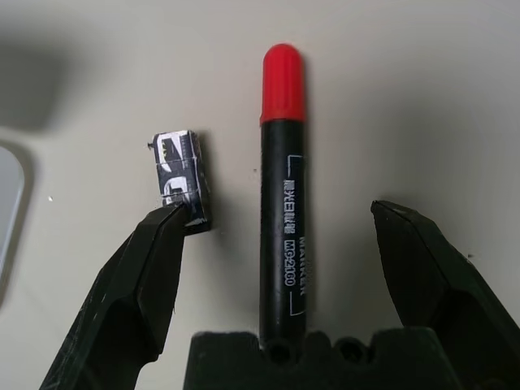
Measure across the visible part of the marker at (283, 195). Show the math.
Real size ~ 1.7 cm
Edges: (261, 195), (304, 195)
Size in pixels = 304 - 261 = 43 px
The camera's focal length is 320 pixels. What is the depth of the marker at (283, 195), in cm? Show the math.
Depth = focal length * real size / size in pixels = 320 * 1.7 / 43 = 12.7 cm
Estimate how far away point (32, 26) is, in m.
0.155
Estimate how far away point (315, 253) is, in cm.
13.5
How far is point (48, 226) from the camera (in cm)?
14.8
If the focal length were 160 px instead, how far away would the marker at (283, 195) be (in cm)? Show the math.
Depth = focal length * real size / size in pixels = 160 * 1.7 / 43 = 6.3 cm
